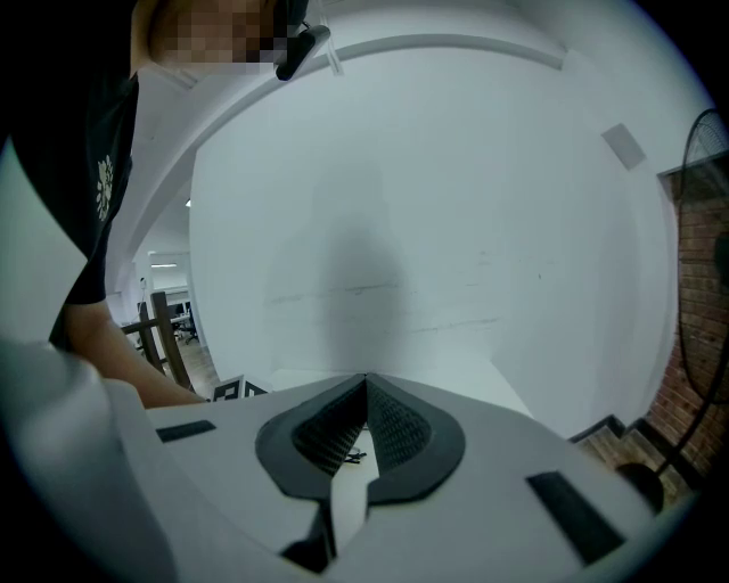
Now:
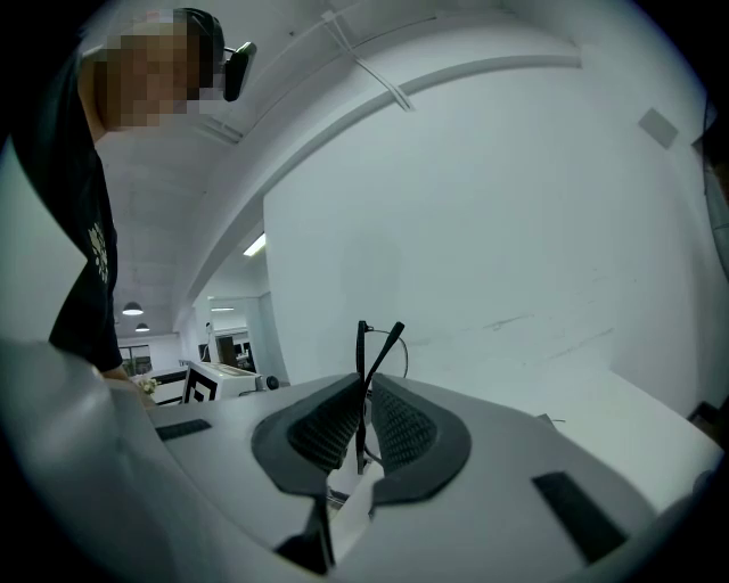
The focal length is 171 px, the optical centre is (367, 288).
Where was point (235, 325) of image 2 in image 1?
[176, 283]
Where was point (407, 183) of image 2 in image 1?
[306, 147]
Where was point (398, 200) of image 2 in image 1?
[294, 163]
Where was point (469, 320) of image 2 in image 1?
[333, 282]
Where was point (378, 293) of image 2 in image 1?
[265, 249]
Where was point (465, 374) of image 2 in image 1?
[329, 332]
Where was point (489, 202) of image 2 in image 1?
[373, 170]
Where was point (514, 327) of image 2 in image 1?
[374, 294]
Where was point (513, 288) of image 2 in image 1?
[377, 257]
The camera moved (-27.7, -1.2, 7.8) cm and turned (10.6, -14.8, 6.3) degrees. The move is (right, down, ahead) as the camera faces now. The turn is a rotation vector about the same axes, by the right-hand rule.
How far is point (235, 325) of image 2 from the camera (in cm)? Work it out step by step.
In image 1: (176, 283)
Lens distortion: too large to triangulate
Depth ≈ 395.7 cm
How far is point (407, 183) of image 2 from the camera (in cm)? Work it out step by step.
In image 1: (306, 147)
Lens distortion: too large to triangulate
Depth ≈ 57.4 cm
